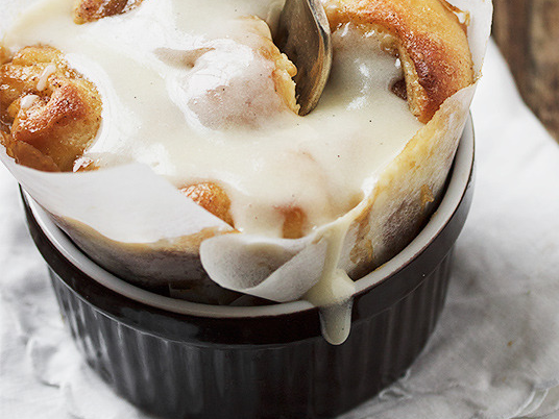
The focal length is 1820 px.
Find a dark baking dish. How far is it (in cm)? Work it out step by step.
Pixel: (262, 335)
Opposite edges: (80, 350), (443, 303)
Span in the image = √((443 - 80)² + (350 - 303)²) = 366 px
Physical span ≈ 7.7 cm
Distance = focal length · physical span / span in the image = 1820 · 7.7 / 366 = 38.3 cm
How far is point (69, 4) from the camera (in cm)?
39.2
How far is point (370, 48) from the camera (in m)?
0.383
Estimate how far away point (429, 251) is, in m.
0.380
